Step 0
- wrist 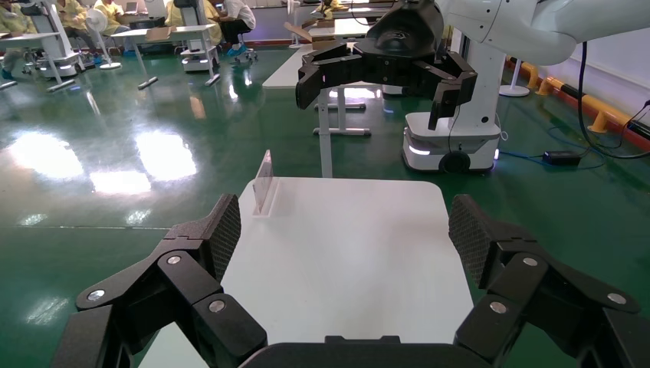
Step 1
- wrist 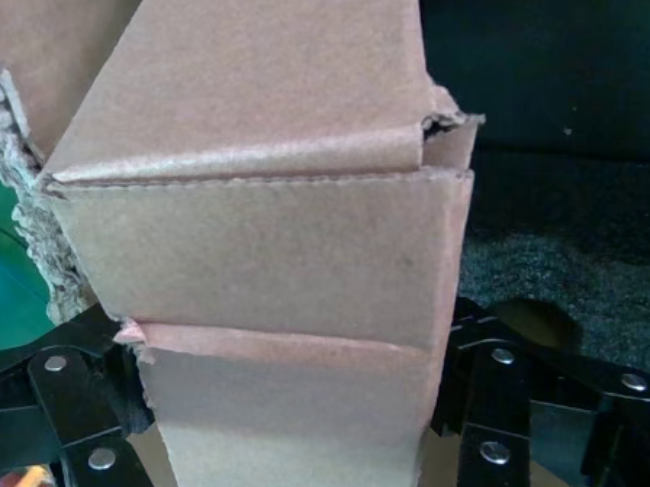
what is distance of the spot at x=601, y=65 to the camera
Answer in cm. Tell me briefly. 34.0 cm, roughly.
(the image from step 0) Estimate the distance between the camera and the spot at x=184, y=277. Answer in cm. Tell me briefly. Estimated at 9.8 cm.
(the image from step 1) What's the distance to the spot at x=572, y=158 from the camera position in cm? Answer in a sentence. It's about 36.8 cm away.
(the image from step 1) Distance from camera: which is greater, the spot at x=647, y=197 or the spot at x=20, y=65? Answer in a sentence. The spot at x=647, y=197 is further.
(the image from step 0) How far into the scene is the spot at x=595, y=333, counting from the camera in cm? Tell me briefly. Around 9.2 cm.
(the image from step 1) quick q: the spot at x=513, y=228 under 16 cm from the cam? nope
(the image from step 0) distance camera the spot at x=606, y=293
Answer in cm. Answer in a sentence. The depth is 9.5 cm.
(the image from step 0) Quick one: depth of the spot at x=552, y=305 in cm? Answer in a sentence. Its depth is about 10.1 cm.
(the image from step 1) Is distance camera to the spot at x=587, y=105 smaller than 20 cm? nope
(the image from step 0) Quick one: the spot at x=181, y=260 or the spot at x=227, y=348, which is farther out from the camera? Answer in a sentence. I think the spot at x=181, y=260.
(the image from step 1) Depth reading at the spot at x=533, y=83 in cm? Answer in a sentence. I'd estimate 35.7 cm.
